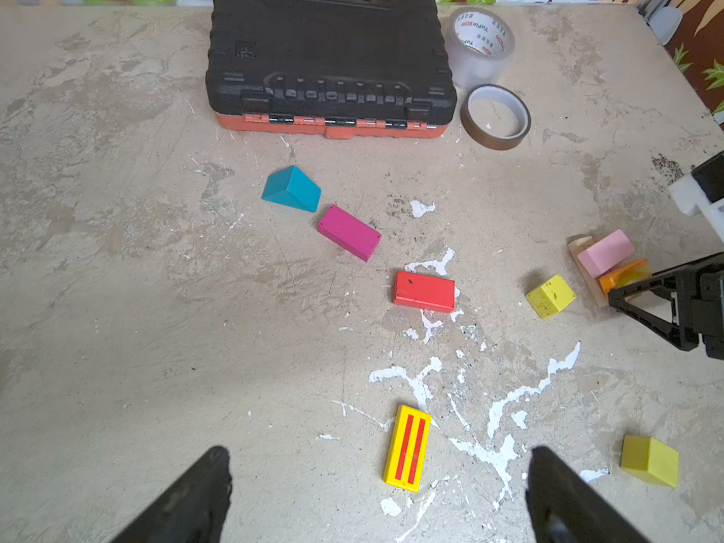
1. To shove the yellow-green cube at (650, 459) toward the middle of the image, which side of it do you press on, left or right?
a: left b: right
b
2. To move the view from the yellow-green cube at (650, 459) over to the red block at (423, 292), should the camera pan left or right?
a: right b: left
b
